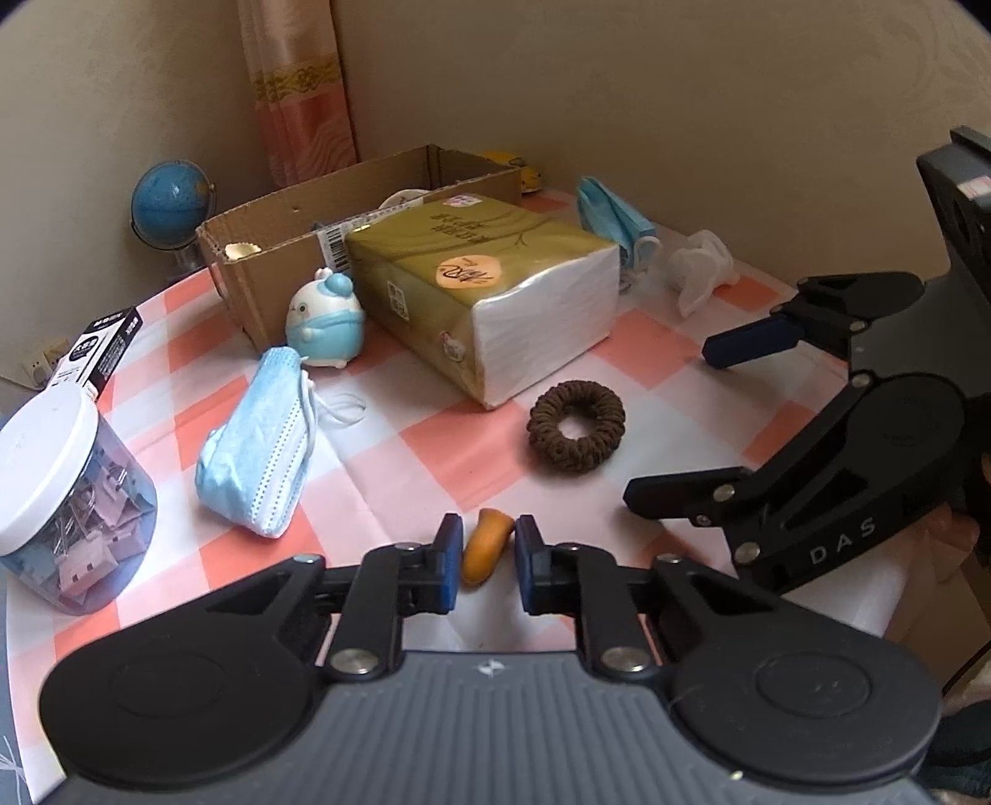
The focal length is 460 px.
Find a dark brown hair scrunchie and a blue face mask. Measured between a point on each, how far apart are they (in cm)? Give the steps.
Dark brown hair scrunchie: at (589, 398), depth ≈ 20.5 cm
Blue face mask: at (604, 213), depth ≈ 28.2 cm
Offset in the image plane ≈ 13.2 cm
Depth offset = 28.2 − 20.5 = 7.7 cm
Total distance = √(offset in the image plane² + depth offset²) = √(13.2² + 7.7²) = 15.3 cm
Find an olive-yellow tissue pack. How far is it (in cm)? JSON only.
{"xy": [497, 291], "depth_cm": 18.7}
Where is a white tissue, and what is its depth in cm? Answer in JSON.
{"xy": [700, 267], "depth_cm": 24.2}
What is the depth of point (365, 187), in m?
0.37
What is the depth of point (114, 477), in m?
0.16
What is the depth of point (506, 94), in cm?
44.0
